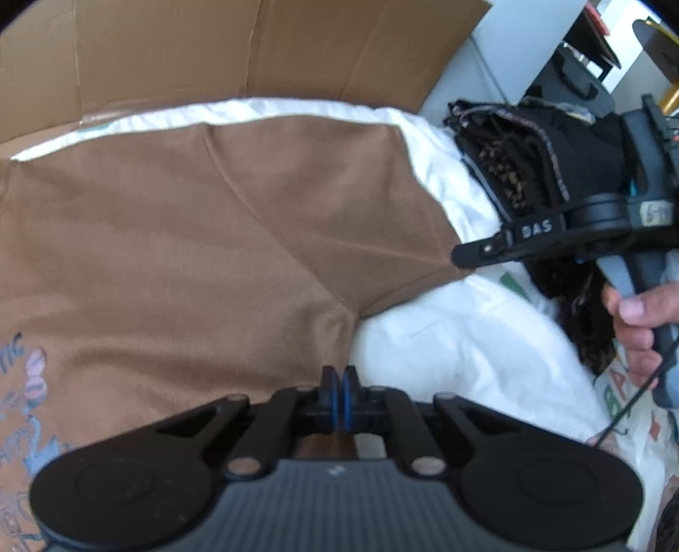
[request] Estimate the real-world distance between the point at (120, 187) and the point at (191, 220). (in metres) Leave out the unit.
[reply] 0.064
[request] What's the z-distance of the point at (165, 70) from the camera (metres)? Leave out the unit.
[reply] 0.223
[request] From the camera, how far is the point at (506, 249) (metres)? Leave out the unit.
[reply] 0.164
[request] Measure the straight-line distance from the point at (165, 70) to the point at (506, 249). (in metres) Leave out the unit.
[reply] 0.354
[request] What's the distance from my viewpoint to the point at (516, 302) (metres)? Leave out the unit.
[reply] 0.219
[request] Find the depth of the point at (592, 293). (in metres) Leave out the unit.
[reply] 0.198
